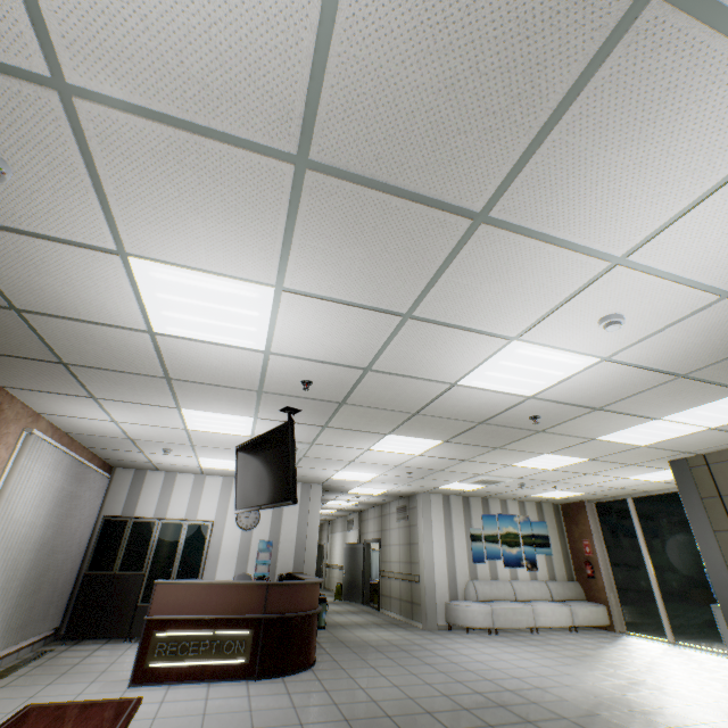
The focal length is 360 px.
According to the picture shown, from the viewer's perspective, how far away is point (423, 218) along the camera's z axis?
205 cm

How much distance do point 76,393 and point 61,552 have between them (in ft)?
13.1

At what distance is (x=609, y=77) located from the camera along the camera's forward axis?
143 centimetres

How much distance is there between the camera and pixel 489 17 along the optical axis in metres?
1.28

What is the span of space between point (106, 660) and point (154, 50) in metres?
8.19

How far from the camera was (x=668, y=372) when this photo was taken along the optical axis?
3631 mm

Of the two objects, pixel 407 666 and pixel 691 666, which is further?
pixel 691 666

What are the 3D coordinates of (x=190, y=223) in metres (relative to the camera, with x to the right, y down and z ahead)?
(-1.01, -0.82, 2.12)

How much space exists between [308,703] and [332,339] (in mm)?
4516

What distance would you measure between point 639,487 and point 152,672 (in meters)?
10.6

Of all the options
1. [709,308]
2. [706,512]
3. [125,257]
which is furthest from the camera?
[706,512]

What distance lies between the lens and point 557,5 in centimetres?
125

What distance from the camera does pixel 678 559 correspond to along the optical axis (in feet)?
28.6

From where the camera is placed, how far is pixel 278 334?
10.4 ft

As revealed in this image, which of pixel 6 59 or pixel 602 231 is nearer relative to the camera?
pixel 6 59

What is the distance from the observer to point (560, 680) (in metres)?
5.55

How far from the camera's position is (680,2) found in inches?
48.9

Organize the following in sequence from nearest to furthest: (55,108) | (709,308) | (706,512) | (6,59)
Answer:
(6,59), (55,108), (709,308), (706,512)

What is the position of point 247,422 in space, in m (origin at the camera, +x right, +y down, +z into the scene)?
(-1.71, 0.86, 5.35)

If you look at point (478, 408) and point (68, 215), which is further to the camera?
point (478, 408)

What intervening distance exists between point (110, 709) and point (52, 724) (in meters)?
0.36

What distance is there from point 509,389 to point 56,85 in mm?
4122

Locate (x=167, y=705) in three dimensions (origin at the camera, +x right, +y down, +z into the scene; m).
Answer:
(-2.28, 3.97, 4.23)
